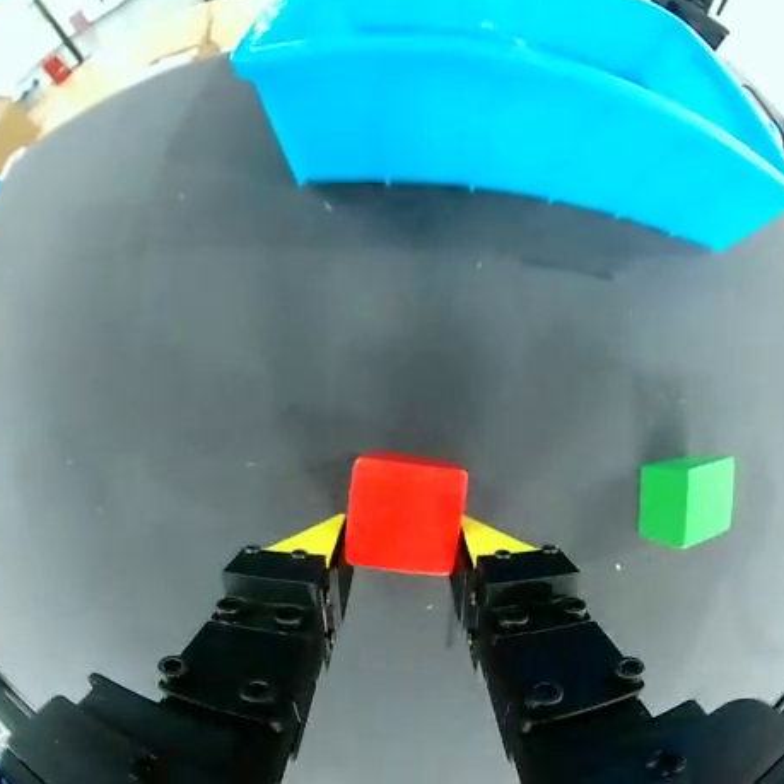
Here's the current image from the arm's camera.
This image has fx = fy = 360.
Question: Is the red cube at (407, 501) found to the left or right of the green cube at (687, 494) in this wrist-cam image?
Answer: Left.

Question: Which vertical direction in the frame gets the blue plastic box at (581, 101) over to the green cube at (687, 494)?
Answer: Down.

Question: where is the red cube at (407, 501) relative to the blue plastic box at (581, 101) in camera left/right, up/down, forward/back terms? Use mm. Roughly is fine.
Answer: Left 52 millimeters, then down 113 millimeters, then forward 14 millimeters.

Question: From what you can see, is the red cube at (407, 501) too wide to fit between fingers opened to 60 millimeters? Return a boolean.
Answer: False

